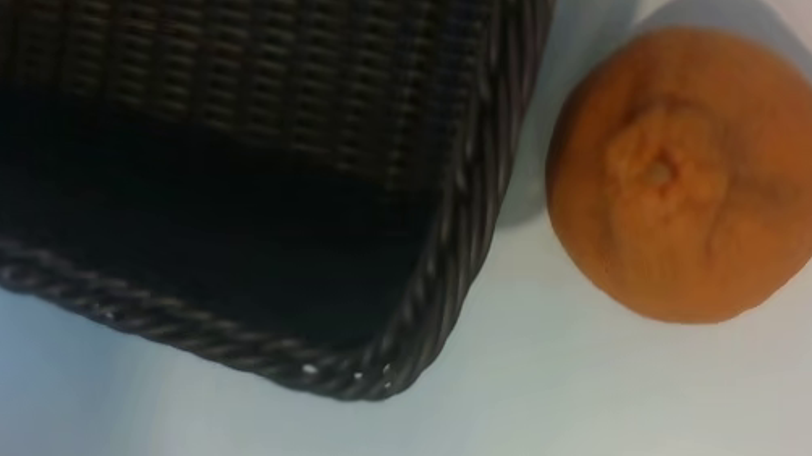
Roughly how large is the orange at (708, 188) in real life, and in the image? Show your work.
Physical size ≈ 9.4 cm
Endpoints: (592, 73), (794, 274)
Size in the image = √((794 − 592)² + (274 − 73)²) = 285 px
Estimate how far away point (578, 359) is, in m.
0.334
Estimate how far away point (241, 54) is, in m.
0.372
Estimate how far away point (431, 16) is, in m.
0.340
